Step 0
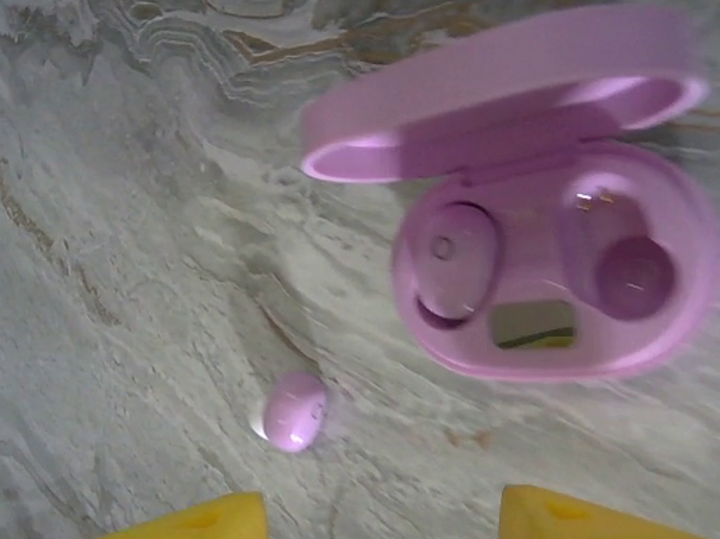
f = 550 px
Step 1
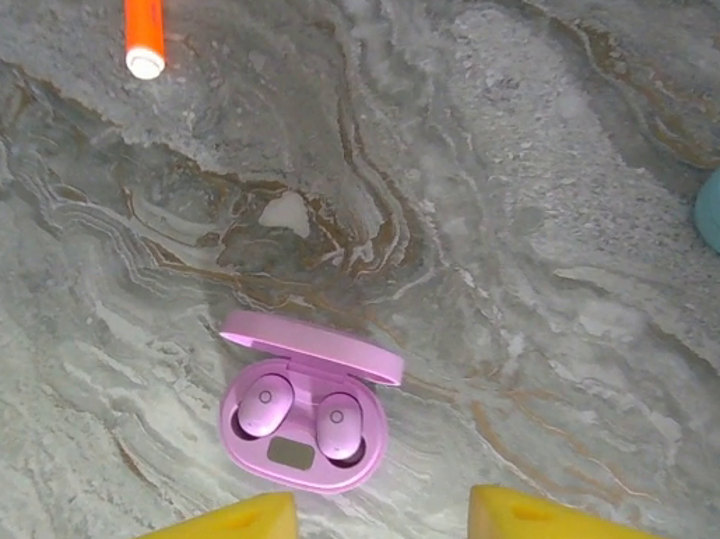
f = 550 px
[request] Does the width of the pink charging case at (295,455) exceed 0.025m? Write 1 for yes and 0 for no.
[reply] 1
